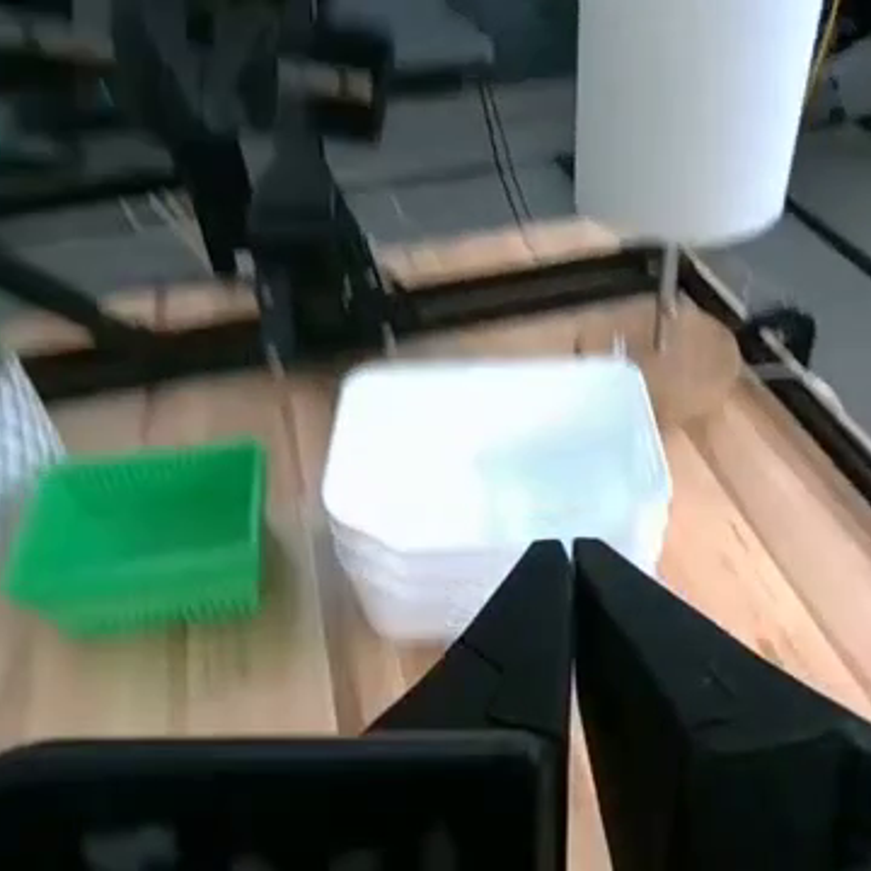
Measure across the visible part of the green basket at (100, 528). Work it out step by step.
Real span ≈ 12.2 cm
Opposite edges: (127, 455), (145, 628)
Apparent span = sqrt((145 - 127)^2 + (628 - 455)^2) = 174 px
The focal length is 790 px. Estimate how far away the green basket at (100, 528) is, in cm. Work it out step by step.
Depth = focal length * real span / apparent span = 790 * 12.2 / 174 = 55.4 cm
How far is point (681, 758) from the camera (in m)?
0.061
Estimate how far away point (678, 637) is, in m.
0.075
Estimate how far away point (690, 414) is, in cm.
66.5
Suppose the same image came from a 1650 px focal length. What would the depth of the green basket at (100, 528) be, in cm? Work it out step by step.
Depth = focal length * real span / apparent span = 1650 * 12.2 / 174 = 115.7 cm
